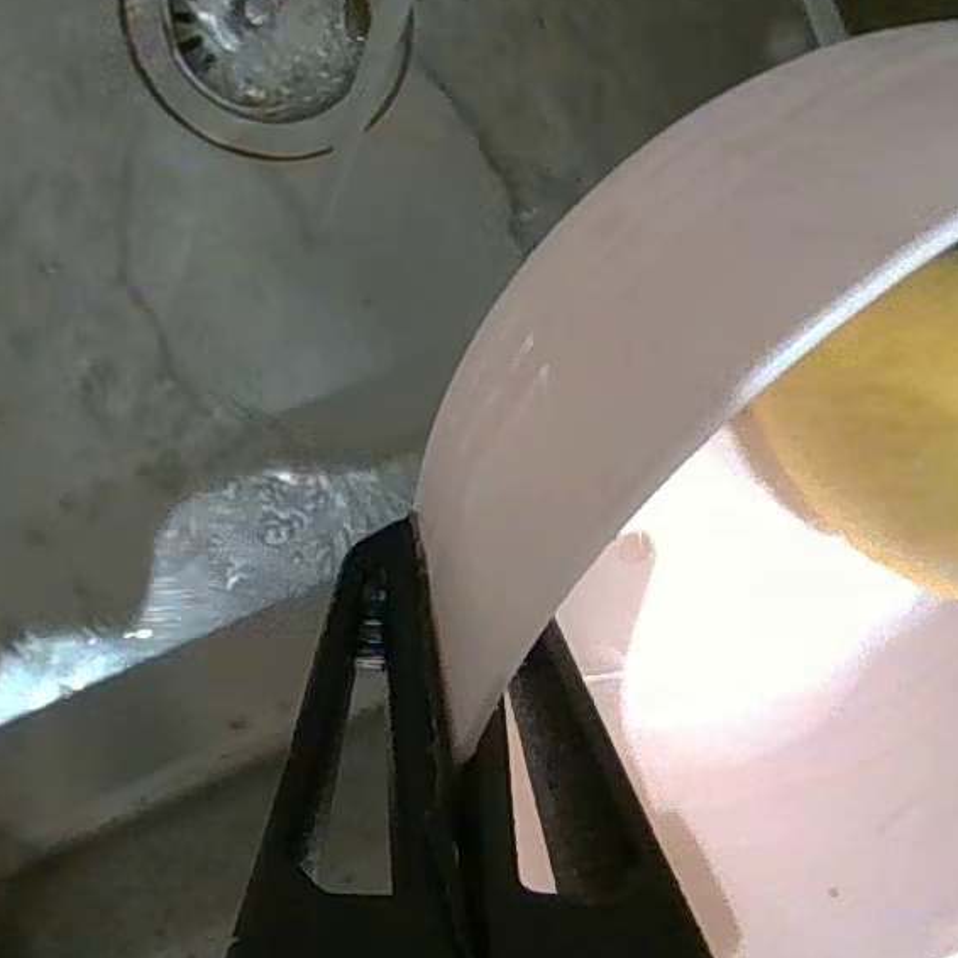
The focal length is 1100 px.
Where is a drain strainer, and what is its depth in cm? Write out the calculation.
Pixel: (244, 49)
Opposite edges: (143, 73), (356, 73)
Size in the image = 356 - 143 = 213 px
Real size: about 8.7 cm
Distance = focal length * real size / size in the image = 1100 * 8.7 / 213 = 44.9 cm
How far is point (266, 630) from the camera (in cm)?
43.6
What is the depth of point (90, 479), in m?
0.426
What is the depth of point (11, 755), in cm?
41.5
